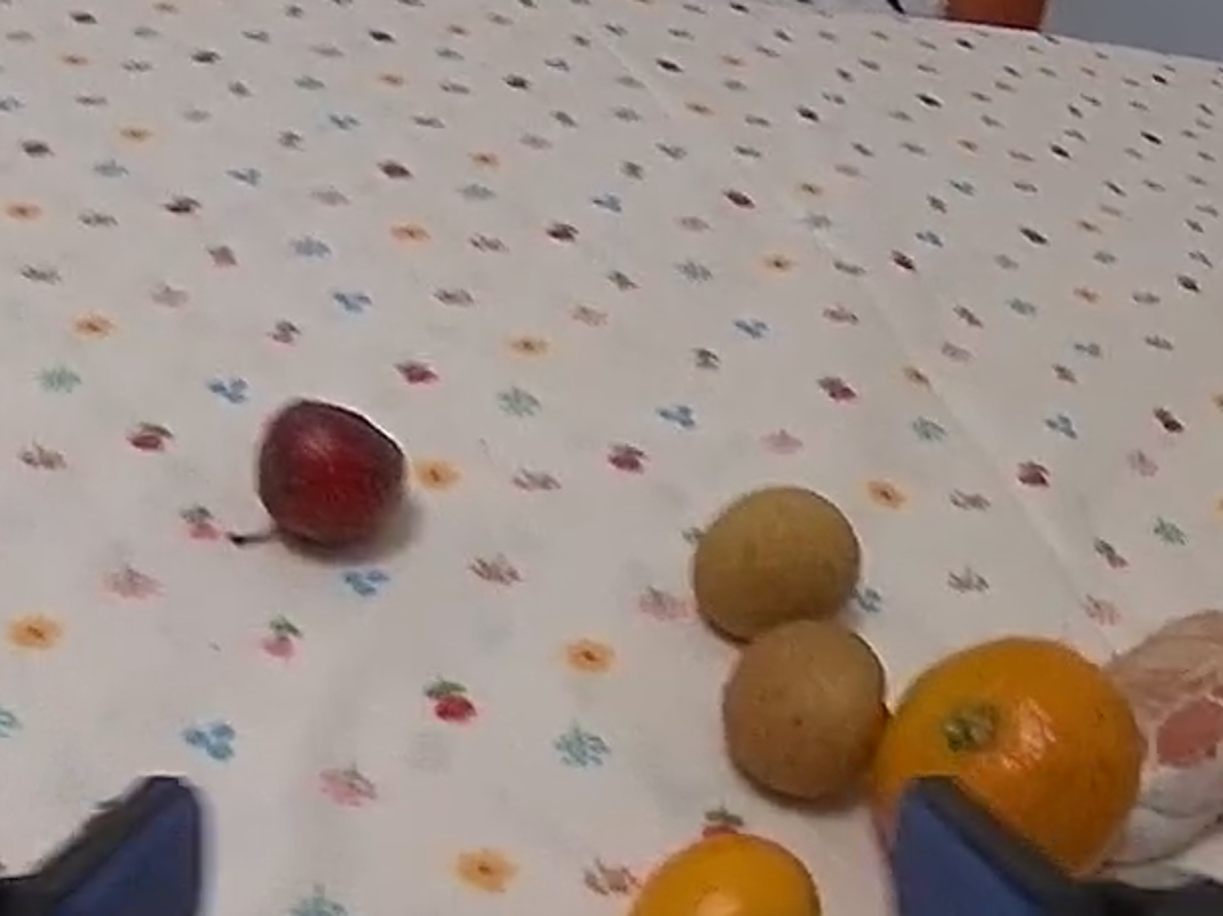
Q1. Considering only horizontal position, should the dark red round fruit at (331, 472) be moved right or left to be centred in the frame?
A1. right

Q2. Which direction, right or left, gets the larger round orange at (1023, 724) over to the tan round fruit at (776, 552)?
A2. left

Q3. Is the width of the dark red round fruit at (331, 472) too great for fingers that open to 4 centimeters?
A3. no

